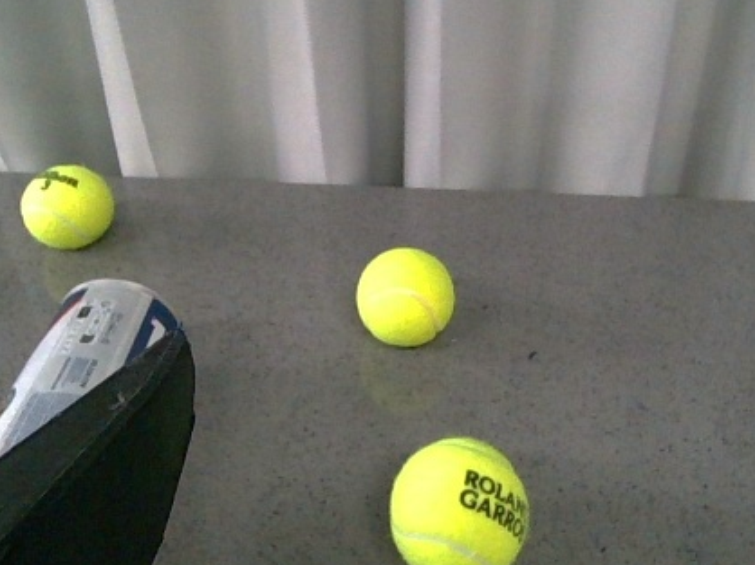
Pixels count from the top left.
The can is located 37.4 cm from the end effector's fingertips.
